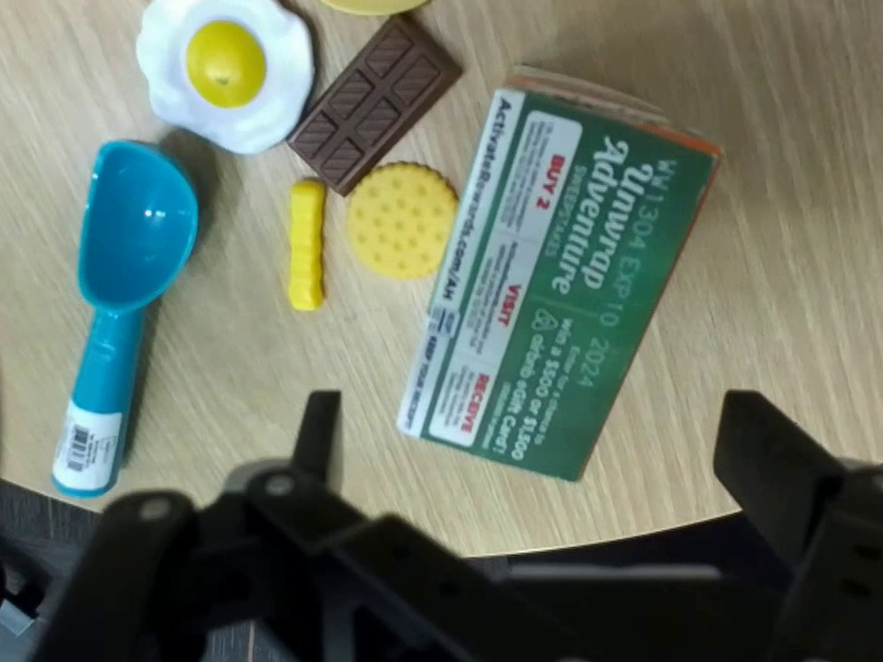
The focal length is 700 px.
<question>what length is the chocolate bar at 375,103
Report lengths in mm. Tell me briefly.</question>
<answer>Somewhere around 66 mm.</answer>
<question>What would you say the width of the chocolate bar at 375,103 is, in mm? Tell me briefly.</question>
<answer>Just about 32 mm.</answer>
<question>How much distance separates the camera from the round yellow cookie at 403,223, in mm? Tell me briefly.</question>
<answer>I'd estimate 279 mm.</answer>
<question>How far does the toy fried egg at 227,65 lie from the point of view of this shot, in mm? Tell me briefly.</question>
<answer>Maybe 260 mm.</answer>
<question>dist the toy fried egg at 227,65 to the chocolate bar at 375,103, in mm? Tell me briefly.</question>
<answer>Roughly 57 mm.</answer>
<question>Give the 3D distance separating the round yellow cookie at 403,223 and the yellow stick at 307,247. Report lengths in mm. Tell me briefly.</question>
<answer>That's roughly 41 mm.</answer>
